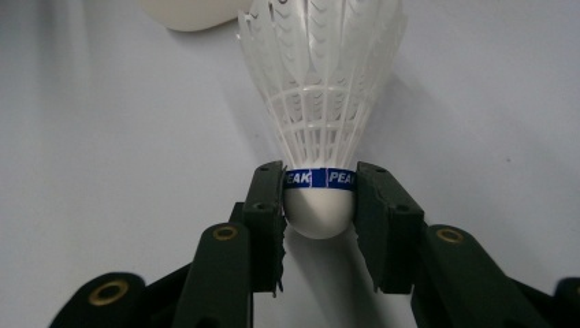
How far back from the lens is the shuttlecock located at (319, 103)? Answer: 7.9 cm
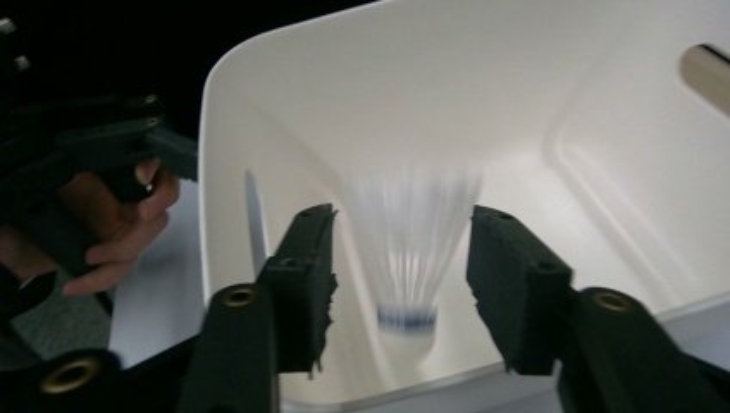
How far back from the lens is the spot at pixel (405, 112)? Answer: 24.9 cm
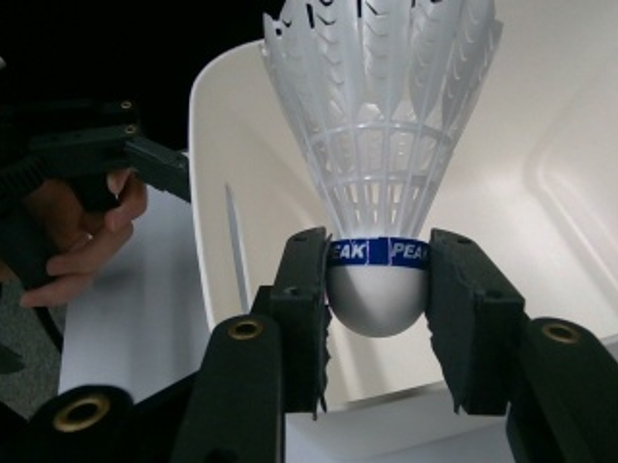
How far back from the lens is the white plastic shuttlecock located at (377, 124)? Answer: 7.8 cm
